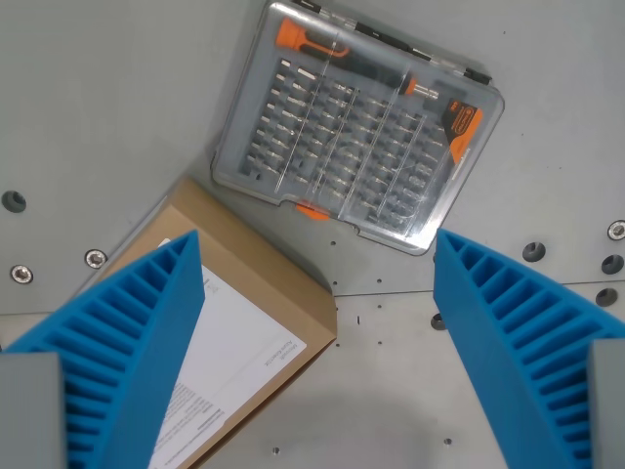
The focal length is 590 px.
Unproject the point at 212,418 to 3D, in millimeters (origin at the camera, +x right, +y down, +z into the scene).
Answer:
(-80, 138, 459)

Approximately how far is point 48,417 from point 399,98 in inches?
13.84

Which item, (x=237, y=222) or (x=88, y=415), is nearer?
(x=88, y=415)

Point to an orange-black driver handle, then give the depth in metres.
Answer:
(337, 49), 0.387 metres

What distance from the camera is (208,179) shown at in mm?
440

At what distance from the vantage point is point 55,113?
41.9 centimetres

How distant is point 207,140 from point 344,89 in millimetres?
106

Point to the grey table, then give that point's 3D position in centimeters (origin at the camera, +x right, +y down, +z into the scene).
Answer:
[88, 88], at (-15.7, -10.6, 41.2)

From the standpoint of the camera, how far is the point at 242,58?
0.406m

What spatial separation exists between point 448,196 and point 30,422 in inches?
14.61

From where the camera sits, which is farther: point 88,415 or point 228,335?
point 228,335

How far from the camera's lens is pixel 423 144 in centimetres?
41.2

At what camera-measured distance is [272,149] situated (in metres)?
0.416

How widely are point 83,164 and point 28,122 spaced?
0.148 feet

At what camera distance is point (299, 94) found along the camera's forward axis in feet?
1.311

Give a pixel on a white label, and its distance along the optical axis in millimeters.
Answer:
(229, 376), 441 millimeters

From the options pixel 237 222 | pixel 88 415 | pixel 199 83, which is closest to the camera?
pixel 88 415

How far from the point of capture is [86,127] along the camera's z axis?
0.424 metres

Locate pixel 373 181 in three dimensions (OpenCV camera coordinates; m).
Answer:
(0.042, -0.043, 0.423)

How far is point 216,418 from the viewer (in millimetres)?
459
